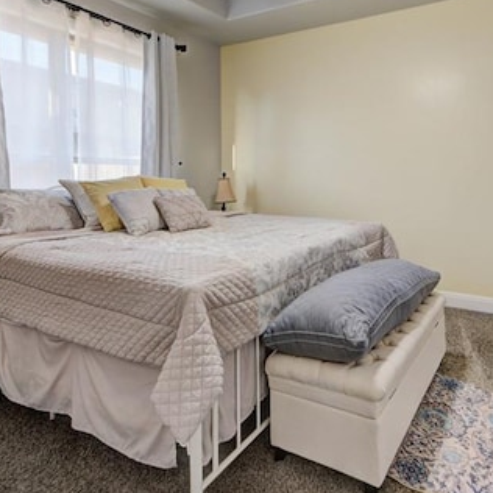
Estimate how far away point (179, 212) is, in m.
2.738
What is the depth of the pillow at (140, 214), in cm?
259.0
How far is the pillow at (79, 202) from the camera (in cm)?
272.7
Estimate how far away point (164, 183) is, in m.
3.192
